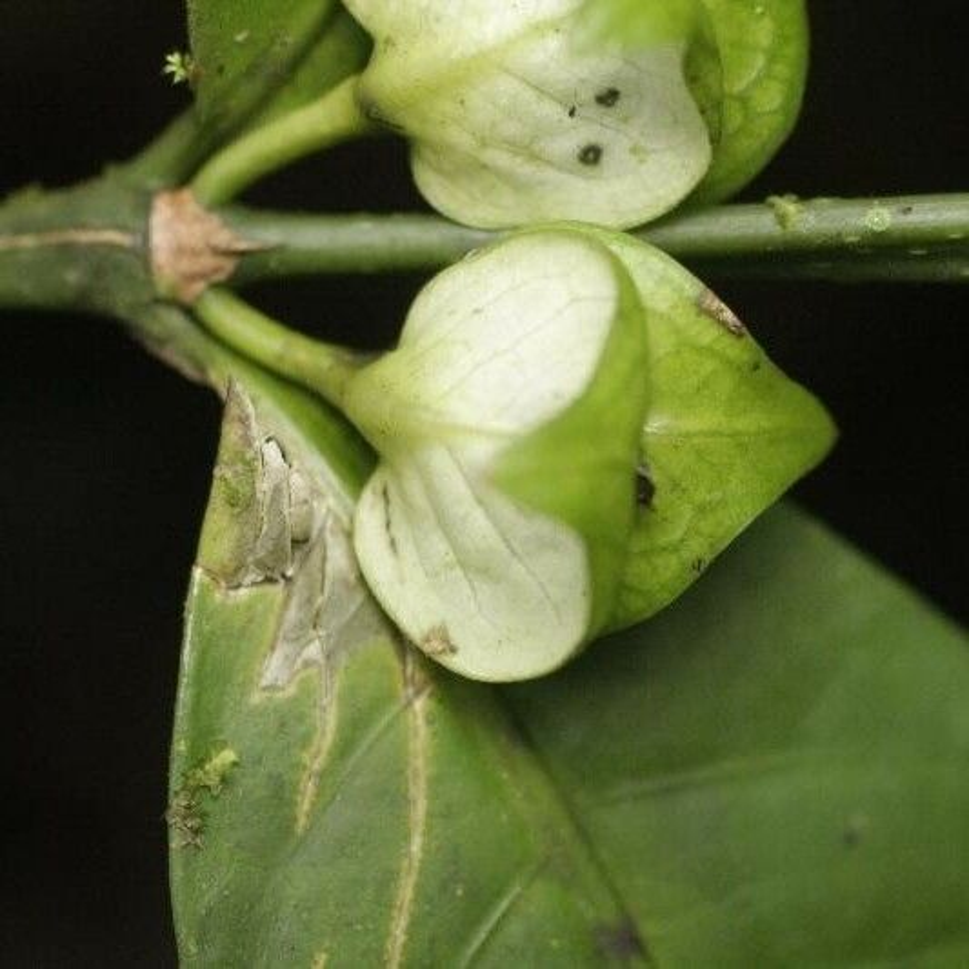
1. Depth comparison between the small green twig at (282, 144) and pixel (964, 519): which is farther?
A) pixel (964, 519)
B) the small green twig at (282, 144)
A
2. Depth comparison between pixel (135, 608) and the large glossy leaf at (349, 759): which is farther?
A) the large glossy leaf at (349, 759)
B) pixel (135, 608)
B
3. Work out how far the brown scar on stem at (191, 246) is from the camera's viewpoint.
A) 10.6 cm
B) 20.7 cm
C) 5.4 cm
B
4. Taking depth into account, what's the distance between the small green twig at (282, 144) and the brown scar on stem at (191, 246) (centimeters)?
0.8 cm.
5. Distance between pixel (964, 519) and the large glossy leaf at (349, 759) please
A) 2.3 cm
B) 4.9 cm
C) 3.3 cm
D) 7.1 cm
D
